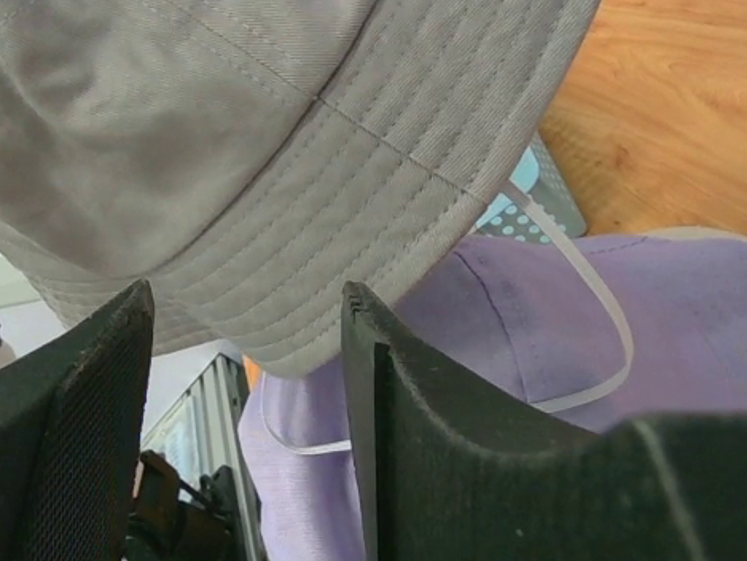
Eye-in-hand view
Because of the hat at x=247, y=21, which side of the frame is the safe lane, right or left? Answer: right
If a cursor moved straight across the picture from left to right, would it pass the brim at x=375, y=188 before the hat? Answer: no
